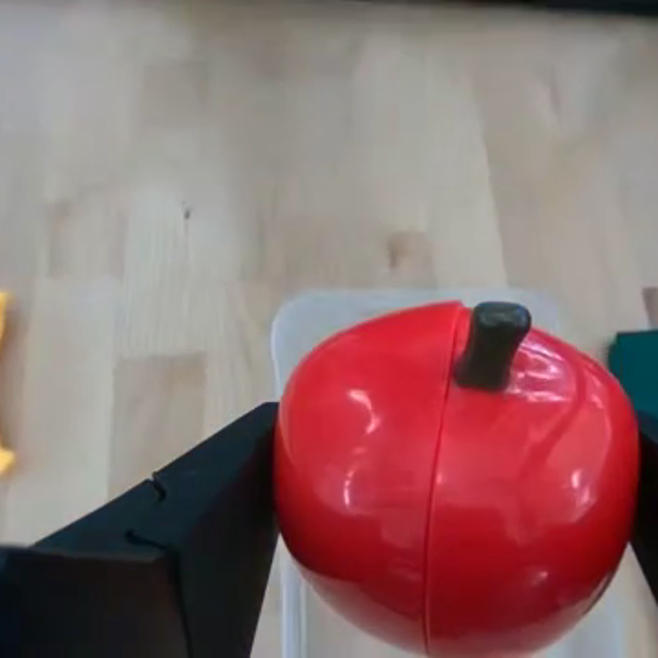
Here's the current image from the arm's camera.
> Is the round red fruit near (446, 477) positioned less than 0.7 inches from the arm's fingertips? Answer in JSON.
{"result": false}
